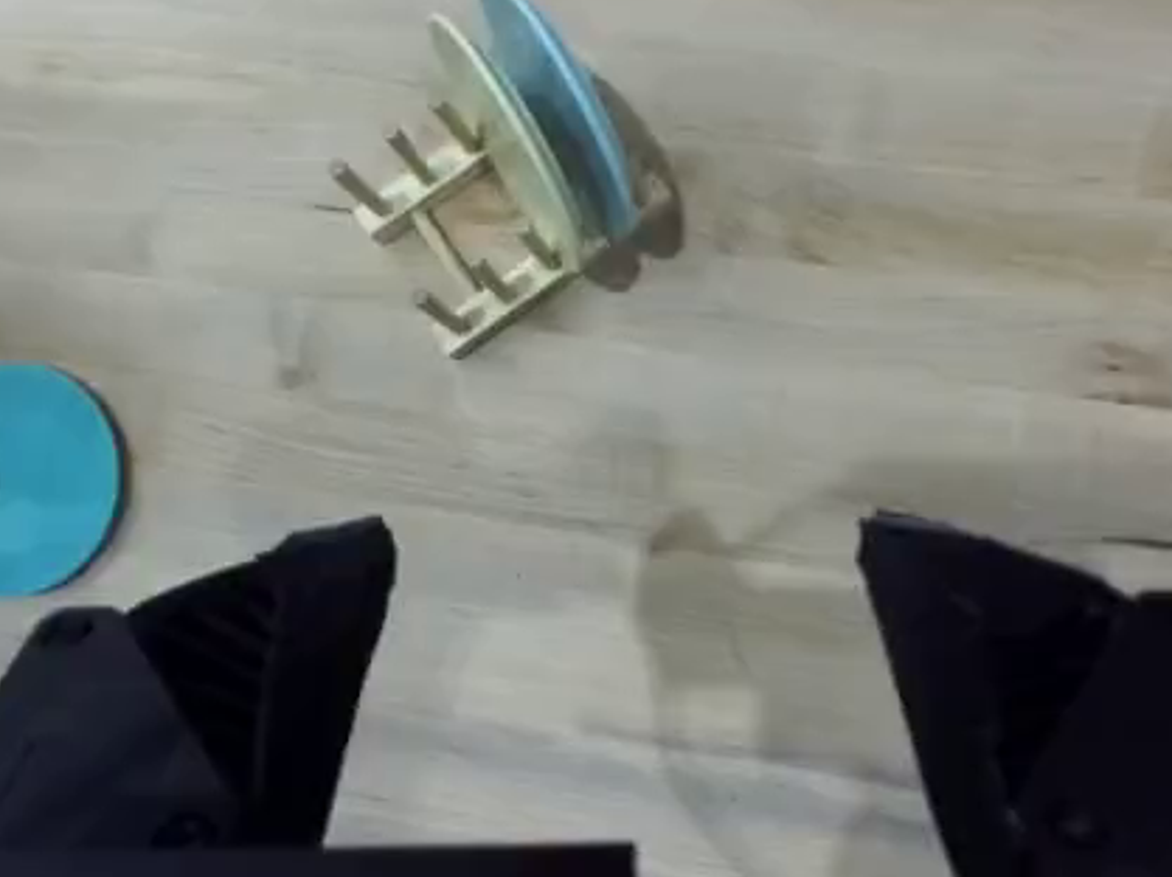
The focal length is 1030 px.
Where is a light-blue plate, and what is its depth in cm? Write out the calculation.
Pixel: (18, 442)
Edges: (16, 366), (16, 594)
Size in pixels = 594 - 366 = 228 px
True size ≈ 11.3 cm
Distance from the camera = focal length × true size / size in pixels = 1030 × 11.3 / 228 = 51.0 cm
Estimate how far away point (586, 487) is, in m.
0.474
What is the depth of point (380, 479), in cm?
48.7
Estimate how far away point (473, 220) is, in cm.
48.7
